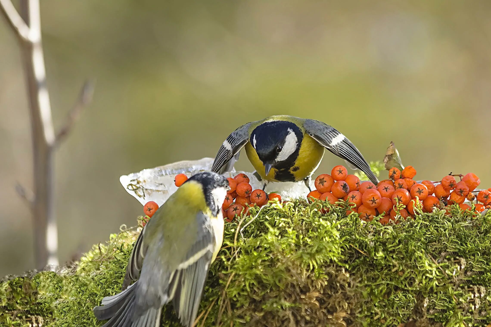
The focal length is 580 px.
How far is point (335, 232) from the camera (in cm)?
25.2
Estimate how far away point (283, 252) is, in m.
0.246
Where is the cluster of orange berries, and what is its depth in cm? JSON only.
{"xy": [397, 193], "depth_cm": 28.1}
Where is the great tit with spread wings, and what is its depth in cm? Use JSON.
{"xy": [288, 148], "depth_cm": 35.3}
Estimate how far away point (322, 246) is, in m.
0.246
